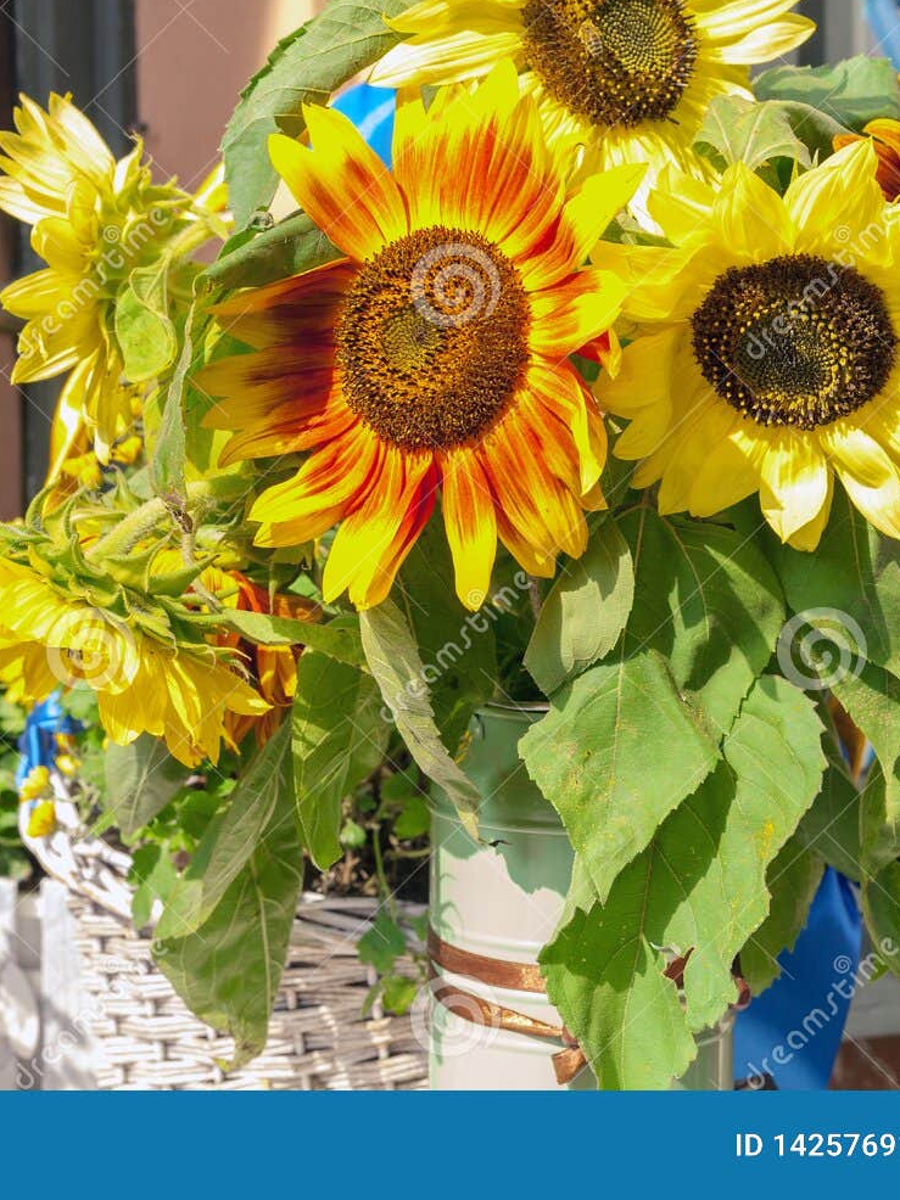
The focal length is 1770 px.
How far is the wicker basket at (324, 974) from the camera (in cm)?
110.0
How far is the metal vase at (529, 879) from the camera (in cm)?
76.8
